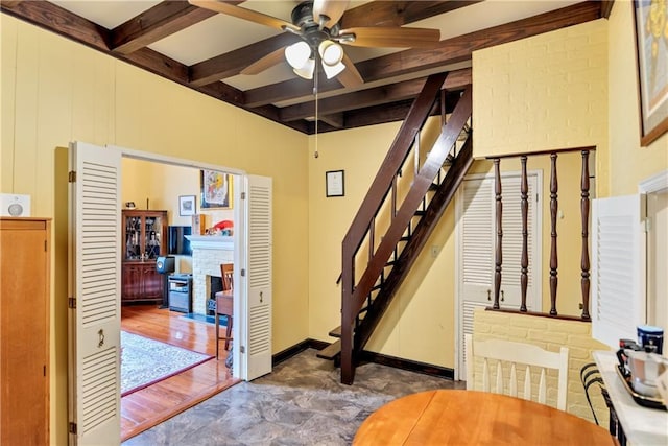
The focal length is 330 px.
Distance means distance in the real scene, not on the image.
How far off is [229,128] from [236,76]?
0.51 meters

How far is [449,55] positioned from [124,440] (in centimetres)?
371

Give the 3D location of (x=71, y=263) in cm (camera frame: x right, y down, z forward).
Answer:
(-166, 26, 212)

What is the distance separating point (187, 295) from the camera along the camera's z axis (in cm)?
620

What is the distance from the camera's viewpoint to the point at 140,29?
2164 millimetres

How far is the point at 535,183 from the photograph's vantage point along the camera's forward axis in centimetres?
331

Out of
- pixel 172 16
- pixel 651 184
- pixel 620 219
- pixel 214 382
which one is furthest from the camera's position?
pixel 214 382

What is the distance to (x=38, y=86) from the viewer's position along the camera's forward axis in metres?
2.03

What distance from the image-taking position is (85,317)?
7.03 feet

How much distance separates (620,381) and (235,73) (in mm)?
2923

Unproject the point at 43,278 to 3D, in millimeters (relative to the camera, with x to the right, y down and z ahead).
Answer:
(-1649, 314, 1893)

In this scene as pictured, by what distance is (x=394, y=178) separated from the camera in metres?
3.04

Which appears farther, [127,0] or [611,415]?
[127,0]

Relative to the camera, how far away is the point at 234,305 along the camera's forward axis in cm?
351

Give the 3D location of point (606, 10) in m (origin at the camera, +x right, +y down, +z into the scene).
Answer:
(1.61, -1.25, 1.97)

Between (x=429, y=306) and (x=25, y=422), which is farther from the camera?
(x=429, y=306)

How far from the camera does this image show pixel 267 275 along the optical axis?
12.0 feet

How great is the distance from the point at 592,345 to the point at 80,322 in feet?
10.5

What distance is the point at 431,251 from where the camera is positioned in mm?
3609

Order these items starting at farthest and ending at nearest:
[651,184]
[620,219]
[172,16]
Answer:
[172,16], [620,219], [651,184]

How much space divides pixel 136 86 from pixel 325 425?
9.96ft

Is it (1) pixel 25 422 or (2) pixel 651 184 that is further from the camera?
(1) pixel 25 422

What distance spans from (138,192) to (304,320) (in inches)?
201
